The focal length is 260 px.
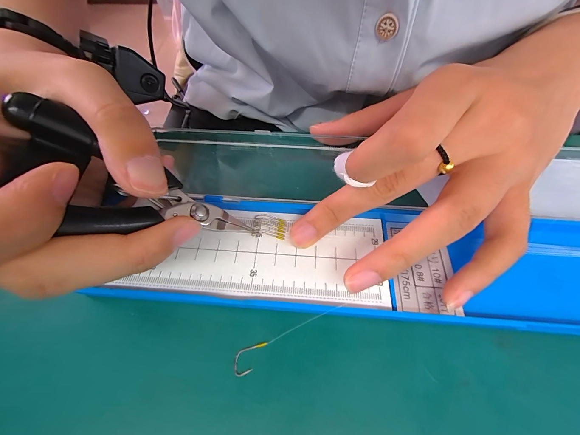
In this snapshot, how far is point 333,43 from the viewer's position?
14.9 centimetres

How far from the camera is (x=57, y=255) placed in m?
0.079

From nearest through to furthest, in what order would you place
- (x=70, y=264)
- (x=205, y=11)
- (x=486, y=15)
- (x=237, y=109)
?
(x=70, y=264) → (x=486, y=15) → (x=205, y=11) → (x=237, y=109)

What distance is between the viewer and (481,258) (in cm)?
11.2

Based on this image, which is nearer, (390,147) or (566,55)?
(390,147)

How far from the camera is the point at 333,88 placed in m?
0.170

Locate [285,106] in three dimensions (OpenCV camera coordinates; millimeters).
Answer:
(-4, -99, 230)

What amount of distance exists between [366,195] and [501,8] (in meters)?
0.136

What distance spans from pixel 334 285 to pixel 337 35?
0.138 meters

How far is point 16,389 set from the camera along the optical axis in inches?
8.58

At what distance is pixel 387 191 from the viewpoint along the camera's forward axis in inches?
4.60

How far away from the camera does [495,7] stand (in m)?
0.142

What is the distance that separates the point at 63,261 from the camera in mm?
80

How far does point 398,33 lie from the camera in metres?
0.135

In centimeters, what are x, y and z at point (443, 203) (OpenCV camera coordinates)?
(6.1, -0.6, 10.2)

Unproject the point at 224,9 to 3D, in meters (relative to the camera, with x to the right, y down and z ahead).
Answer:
(-0.043, -0.136, 0.168)

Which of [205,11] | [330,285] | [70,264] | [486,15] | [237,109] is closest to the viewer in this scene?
[70,264]

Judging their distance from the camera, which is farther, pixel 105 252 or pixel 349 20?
pixel 349 20

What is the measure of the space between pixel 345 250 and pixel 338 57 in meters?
0.114

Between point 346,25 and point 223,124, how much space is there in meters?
0.151

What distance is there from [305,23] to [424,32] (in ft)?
0.211

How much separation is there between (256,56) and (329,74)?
0.063 metres

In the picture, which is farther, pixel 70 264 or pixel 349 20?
pixel 349 20
